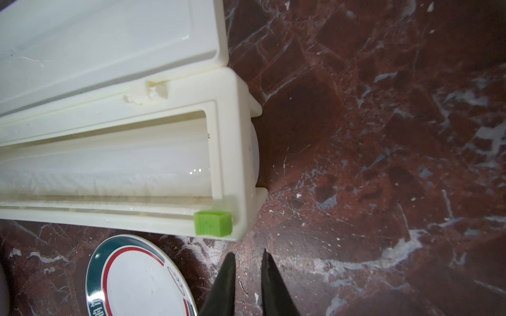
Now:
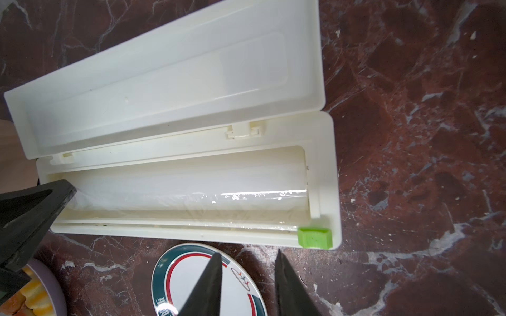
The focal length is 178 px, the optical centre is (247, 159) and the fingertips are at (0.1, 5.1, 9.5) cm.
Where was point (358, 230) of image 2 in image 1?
[303, 231]
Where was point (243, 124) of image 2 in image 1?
[139, 82]
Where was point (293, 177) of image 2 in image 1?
[198, 149]
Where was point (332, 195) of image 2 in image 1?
[236, 171]
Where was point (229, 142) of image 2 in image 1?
[132, 108]
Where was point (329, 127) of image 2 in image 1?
[233, 86]
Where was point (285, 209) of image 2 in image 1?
[196, 191]
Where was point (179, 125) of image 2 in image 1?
[89, 91]
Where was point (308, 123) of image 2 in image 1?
[209, 82]
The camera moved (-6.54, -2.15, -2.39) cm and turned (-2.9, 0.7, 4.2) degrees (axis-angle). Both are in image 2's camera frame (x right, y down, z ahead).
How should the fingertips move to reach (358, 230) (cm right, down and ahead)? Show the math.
In image 1: (303, 231)
Lens distortion: small
With the camera's turn undone = (303, 231) rotated by (2.9, -0.7, -4.2) degrees = (304, 216)
Disparity in x = 304 - 358 = -54 px
Pixels from centre = 304 - 247 = 57 px
Depth = (focal length * move right - pixels from centre * move ahead) / disparity = (178 * (-6.54) - 57 * (-2.39)) / (-54) = (-1164.12 - (-136.23)) / (-54) = -1027.89 / (-54) = 19.0 cm
Right of the camera ~ 11.9 cm
Down from the camera ~ 7.1 cm
Offset = (right, down, depth) - fingertips = (11.9, 7.1, 19.0) - (0.1, 5.1, 9.5) = (11.8, 2.0, 9.5) cm
Would the fingertips close on that exact spot? no
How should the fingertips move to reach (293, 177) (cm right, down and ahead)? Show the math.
In image 1: (198, 149)
Lens distortion: small
With the camera's turn undone = (198, 149) rotated by (2.9, -0.7, -4.2) degrees = (195, 144)
Disparity in x = 195 - 293 = -98 px
Pixels from centre = 195 - 247 = -52 px
Depth = (focal length * move right - pixels from centre * move ahead) / disparity = (178 * (-6.54) - (-52) * (-2.39)) / (-98) = (-1164.12 - 124.28) / (-98) = -1288.4 / (-98) = 13.1 cm
Right of the camera = (x - centre x) * depth / focal length = (293 - 247) * 13.1 / 178 = 3.4 cm
Down from the camera = (y - centre y) * depth / focal length = (177 - 159) * 13.1 / 178 = 1.3 cm
Offset = (right, down, depth) - fingertips = (3.4, 1.3, 13.1) - (0.1, 5.1, 9.5) = (3.3, -3.8, 3.6) cm
Would the fingertips close on that exact spot? no
